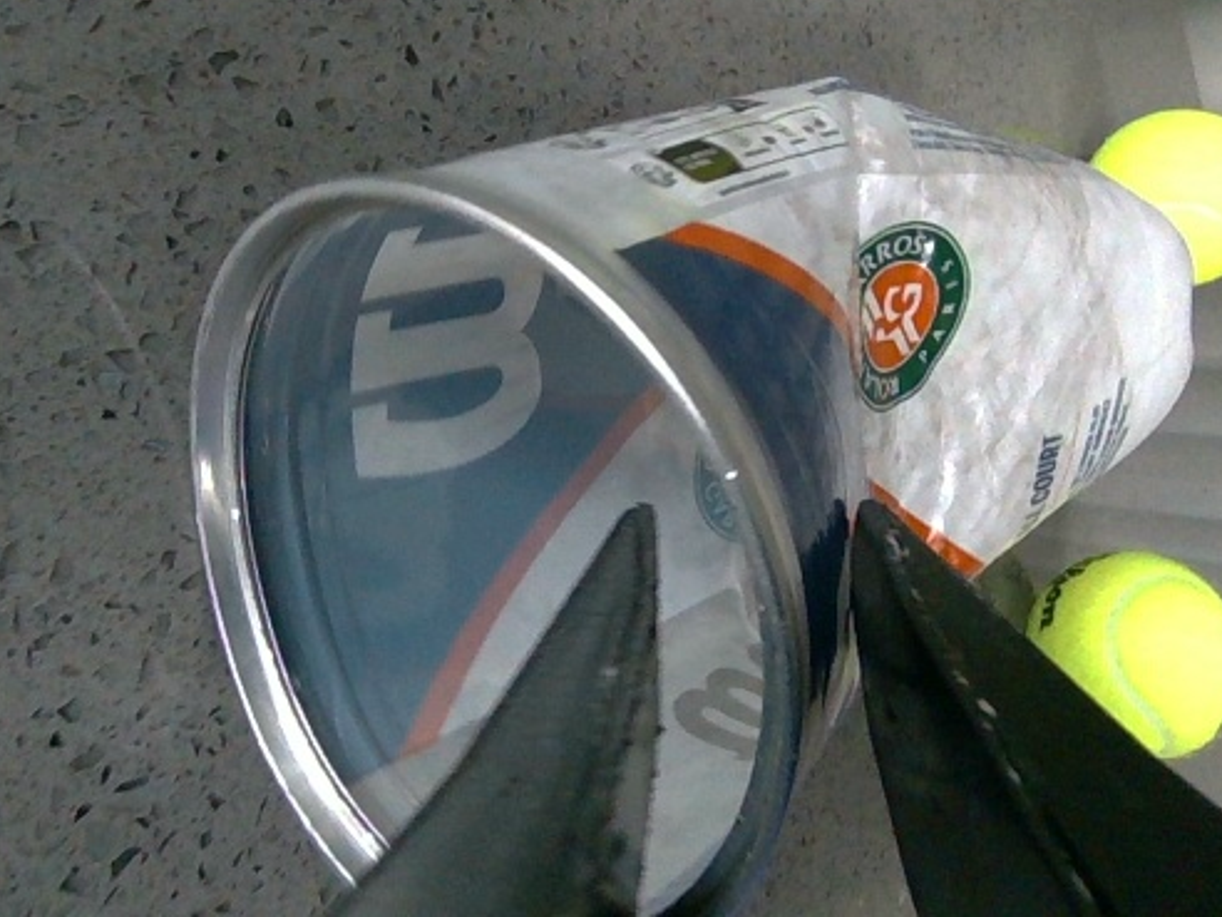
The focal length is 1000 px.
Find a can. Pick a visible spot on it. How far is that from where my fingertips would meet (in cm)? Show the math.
Where the fingertips would meet: pixel (732, 544), depth ≈ 10.2 cm
Can: pixel (691, 314), depth ≈ 8.3 cm
Forward = object depth - fingertip depth = 8.3 - 10.2 = -1.9 cm
Right of the fingertips ≈ -0.5 cm
Down from the fingertips ≈ -2.3 cm
Distance = √(forward² + right² + down²) = √((-1.9)² + (-0.5)² + (-2.3)²) = 3.0 cm
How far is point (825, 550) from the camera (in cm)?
9.1
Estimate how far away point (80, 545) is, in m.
0.104
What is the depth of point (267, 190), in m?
0.119
